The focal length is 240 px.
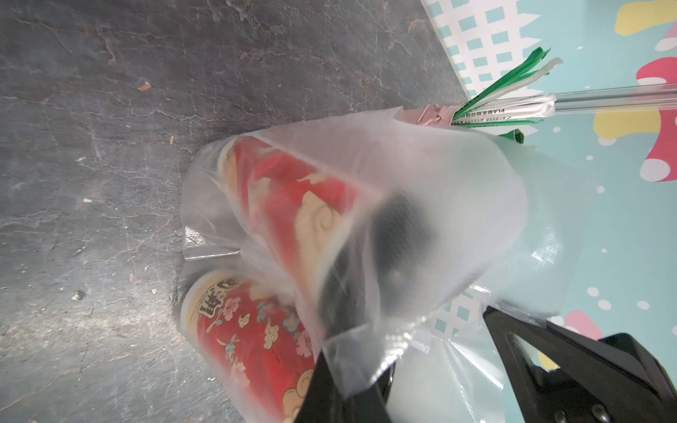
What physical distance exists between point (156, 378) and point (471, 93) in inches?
33.95

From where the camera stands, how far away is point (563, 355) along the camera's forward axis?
13.8cm

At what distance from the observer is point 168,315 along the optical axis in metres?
0.223

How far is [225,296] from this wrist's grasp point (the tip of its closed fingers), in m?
0.141

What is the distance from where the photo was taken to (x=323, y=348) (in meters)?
0.077

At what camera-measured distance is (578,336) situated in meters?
0.138

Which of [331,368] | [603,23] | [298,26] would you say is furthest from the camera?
[603,23]

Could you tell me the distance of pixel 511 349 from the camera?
0.509ft

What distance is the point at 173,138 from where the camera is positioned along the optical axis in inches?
7.99

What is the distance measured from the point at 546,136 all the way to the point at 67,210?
0.889 metres

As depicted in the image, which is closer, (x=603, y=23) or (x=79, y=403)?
(x=79, y=403)

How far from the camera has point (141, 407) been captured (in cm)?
22.0

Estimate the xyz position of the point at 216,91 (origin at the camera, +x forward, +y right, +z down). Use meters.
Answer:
(0.219, -0.115, -0.099)

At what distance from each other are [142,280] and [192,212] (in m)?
0.067

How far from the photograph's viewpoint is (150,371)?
220mm

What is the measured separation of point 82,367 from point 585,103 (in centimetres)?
95.6

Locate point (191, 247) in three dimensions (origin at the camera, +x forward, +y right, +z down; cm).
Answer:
(22.6, -14.2, 3.8)

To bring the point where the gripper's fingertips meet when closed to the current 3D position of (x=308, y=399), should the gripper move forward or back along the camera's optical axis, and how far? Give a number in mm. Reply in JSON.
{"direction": "back", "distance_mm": 35}

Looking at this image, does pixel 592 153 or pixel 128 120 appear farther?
pixel 592 153

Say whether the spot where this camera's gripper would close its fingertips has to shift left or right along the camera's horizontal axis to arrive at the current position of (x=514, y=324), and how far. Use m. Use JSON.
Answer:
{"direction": "right", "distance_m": 0.110}

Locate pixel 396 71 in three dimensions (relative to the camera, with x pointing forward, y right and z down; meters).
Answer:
(0.405, 0.096, -0.215)

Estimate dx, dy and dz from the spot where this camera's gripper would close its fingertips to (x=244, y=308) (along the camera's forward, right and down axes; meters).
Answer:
(0.084, -0.073, 0.023)

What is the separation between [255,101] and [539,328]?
289 mm

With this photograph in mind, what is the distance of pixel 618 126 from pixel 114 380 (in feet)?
3.110

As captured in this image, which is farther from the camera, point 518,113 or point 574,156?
point 574,156

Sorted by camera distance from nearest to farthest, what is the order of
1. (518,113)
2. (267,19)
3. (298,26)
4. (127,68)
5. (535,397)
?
(535,397), (127,68), (267,19), (298,26), (518,113)

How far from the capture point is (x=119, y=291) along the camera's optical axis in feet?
0.639
